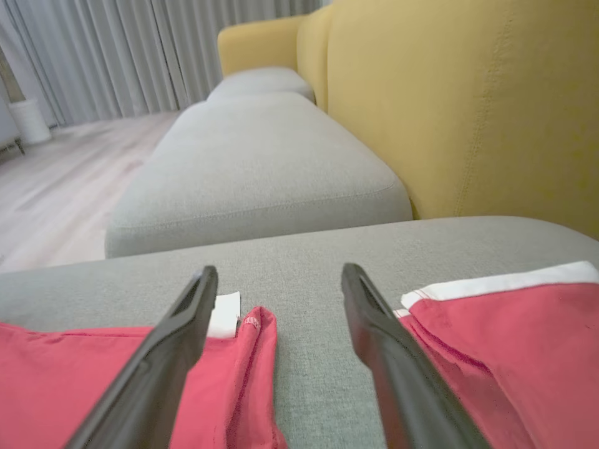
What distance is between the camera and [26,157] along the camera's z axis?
2.236 m

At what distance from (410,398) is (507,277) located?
19.5 cm

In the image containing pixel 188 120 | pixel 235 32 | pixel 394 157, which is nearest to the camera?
pixel 394 157

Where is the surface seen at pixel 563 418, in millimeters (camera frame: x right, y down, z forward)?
(117, 86, 133)

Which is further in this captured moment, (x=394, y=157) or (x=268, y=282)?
(x=394, y=157)

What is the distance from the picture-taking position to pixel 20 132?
8.062ft

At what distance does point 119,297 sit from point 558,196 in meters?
0.592

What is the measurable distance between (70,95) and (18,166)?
144.7 centimetres

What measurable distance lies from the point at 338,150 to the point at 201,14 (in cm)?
310.2

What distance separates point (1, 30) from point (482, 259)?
163.34 inches

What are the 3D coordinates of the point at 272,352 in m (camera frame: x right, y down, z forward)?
(-0.017, 0.082, 0.191)

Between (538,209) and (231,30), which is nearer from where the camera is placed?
(538,209)

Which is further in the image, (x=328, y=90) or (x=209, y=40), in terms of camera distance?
(x=209, y=40)

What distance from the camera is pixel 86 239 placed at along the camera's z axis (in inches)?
43.58

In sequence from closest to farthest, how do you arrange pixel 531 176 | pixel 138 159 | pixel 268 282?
pixel 268 282
pixel 531 176
pixel 138 159

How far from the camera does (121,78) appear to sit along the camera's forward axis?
10.136 ft

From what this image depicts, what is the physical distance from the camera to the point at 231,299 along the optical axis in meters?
0.258

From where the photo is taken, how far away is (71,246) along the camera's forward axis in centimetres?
107.4

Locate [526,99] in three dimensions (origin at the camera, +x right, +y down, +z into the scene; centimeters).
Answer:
(28.1, -15.5, 40.9)

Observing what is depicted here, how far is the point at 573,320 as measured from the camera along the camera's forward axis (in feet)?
0.613

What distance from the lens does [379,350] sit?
7.5 centimetres

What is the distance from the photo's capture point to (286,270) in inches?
11.68

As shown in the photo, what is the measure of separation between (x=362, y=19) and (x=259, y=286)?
87.5 cm
